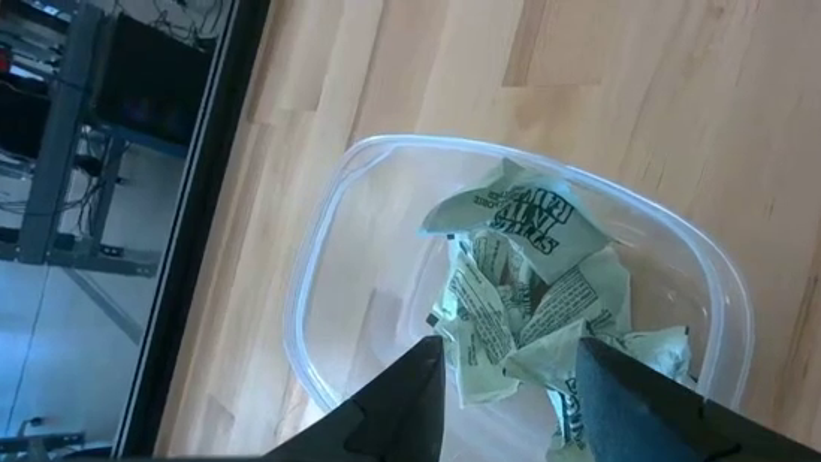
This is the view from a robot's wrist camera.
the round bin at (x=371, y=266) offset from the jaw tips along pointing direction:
114 millimetres
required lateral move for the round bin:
Left
